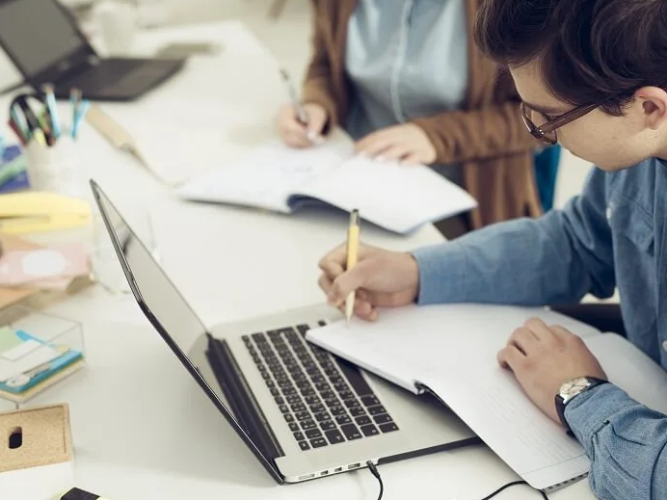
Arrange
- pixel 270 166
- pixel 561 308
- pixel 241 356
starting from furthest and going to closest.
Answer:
pixel 270 166 → pixel 561 308 → pixel 241 356

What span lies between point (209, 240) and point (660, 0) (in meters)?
0.86

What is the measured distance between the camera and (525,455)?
1.06 meters

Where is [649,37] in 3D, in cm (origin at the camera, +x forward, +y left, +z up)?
(94, -31, 21)

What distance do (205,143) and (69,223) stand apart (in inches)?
15.8

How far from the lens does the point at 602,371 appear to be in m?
1.16

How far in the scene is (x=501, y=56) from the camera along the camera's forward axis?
3.43ft

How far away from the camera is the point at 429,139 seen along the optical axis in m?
1.84

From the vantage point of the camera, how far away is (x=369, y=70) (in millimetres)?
2028

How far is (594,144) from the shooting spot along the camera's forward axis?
3.50 feet

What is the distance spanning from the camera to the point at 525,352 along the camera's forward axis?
1.18 metres

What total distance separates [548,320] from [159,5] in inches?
107

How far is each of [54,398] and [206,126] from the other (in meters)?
0.94

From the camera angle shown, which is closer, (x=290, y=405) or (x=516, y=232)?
(x=290, y=405)

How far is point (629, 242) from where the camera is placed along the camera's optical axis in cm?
132

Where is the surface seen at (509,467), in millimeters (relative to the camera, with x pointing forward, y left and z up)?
(1054, -191, -237)

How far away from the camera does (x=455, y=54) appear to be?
1.96 m

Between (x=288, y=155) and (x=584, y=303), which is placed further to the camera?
(x=288, y=155)

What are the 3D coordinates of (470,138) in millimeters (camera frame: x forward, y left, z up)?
(1901, -269, 219)

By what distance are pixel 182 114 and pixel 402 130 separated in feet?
1.72

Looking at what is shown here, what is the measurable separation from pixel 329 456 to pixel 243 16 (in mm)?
4255

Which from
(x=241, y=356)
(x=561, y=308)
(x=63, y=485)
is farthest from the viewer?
(x=561, y=308)

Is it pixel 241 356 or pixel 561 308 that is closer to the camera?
pixel 241 356
